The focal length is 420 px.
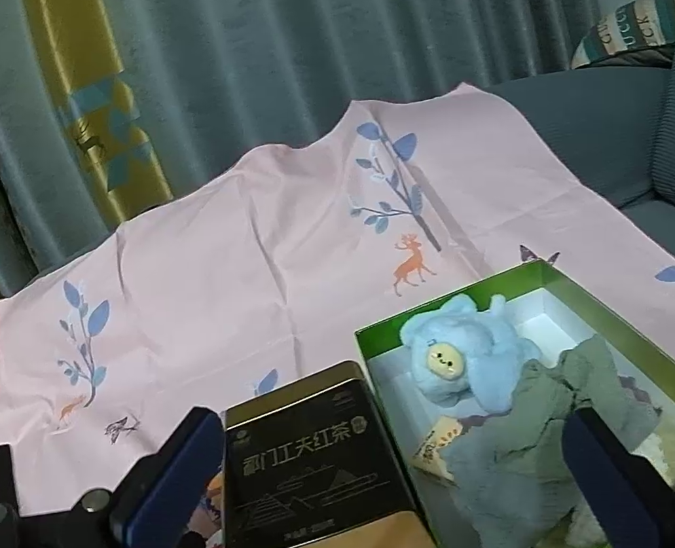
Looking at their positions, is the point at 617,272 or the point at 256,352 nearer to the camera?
the point at 617,272

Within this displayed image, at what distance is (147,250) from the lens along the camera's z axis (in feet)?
2.018

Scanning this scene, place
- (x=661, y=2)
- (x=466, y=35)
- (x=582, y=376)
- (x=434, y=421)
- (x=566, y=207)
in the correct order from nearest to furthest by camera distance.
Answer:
(x=582, y=376) < (x=434, y=421) < (x=566, y=207) < (x=661, y=2) < (x=466, y=35)

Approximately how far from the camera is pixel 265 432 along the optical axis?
0.279 meters

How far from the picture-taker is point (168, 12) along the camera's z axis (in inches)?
31.52

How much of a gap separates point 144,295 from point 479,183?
51.8 cm

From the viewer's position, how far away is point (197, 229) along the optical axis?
24.09 inches

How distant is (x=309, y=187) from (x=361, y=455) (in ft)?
1.438

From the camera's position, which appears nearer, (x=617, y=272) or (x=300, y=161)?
(x=617, y=272)

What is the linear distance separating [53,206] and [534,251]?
1134 mm

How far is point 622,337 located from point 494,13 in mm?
1034

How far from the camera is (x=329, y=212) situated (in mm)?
586

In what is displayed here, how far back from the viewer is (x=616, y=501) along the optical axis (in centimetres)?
6.5

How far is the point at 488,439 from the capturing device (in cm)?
25.3

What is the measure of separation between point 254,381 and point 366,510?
0.313m

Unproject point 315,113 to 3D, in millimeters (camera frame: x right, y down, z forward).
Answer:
(-61, -384, 956)

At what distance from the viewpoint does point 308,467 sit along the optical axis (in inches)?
9.38

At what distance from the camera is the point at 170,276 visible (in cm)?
60.3

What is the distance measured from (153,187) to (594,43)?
1.099 metres

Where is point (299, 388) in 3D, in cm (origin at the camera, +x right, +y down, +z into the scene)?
(-3.0, 8.6, 30.9)

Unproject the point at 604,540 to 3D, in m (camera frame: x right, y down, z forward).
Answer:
(0.133, 0.137, 0.149)

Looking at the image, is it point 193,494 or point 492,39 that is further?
point 492,39

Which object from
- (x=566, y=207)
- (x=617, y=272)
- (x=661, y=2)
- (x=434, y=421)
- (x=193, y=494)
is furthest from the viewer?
(x=661, y=2)
